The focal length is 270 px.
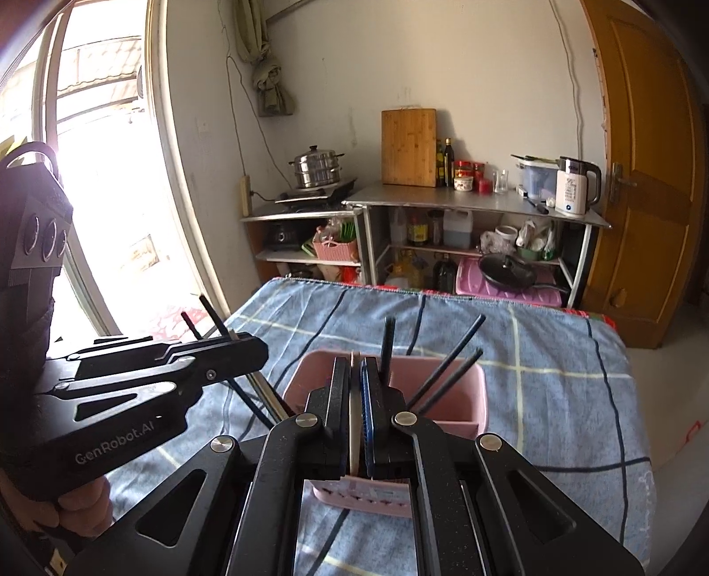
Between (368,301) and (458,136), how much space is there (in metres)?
1.208

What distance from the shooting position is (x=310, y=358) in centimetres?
22.8

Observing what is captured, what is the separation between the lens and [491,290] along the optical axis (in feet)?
3.744

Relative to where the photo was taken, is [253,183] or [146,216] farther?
[146,216]

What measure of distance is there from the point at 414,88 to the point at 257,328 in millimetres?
1433

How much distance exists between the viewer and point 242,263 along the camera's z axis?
1516mm

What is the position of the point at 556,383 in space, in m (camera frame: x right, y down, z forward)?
(0.285, 0.120, 0.288)

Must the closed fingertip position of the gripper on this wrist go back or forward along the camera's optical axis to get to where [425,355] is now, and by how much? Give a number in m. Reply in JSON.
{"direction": "forward", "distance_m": 0.259}

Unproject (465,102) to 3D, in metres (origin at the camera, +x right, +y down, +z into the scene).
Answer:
(0.585, -1.020, 1.062)

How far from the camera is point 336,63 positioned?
3.809 feet

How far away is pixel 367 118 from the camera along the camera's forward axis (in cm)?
131.6

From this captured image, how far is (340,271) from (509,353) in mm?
1369

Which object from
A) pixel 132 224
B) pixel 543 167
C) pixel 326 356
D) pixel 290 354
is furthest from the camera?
pixel 132 224

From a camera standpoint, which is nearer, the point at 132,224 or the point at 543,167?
the point at 543,167

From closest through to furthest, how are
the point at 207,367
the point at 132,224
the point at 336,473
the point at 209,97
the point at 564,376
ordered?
the point at 336,473
the point at 207,367
the point at 564,376
the point at 209,97
the point at 132,224

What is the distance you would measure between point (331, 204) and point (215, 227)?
0.634m

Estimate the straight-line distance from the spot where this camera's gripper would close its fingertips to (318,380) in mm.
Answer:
108

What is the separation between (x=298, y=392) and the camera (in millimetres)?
208

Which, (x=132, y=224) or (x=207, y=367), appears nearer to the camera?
(x=207, y=367)

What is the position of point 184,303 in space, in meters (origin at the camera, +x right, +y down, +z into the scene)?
(-1.475, 0.052, 2.071)

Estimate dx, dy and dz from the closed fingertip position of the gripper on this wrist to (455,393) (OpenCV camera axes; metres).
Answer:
(0.085, 0.044, 0.079)

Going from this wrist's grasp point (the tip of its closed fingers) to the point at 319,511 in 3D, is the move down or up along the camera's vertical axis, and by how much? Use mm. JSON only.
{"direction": "down", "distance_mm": 184}

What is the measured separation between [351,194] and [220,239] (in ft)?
2.558

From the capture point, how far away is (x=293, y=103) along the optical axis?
1392 mm

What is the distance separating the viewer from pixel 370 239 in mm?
1255

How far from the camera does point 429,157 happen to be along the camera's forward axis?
125.3 centimetres

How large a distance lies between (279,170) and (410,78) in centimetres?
99.8
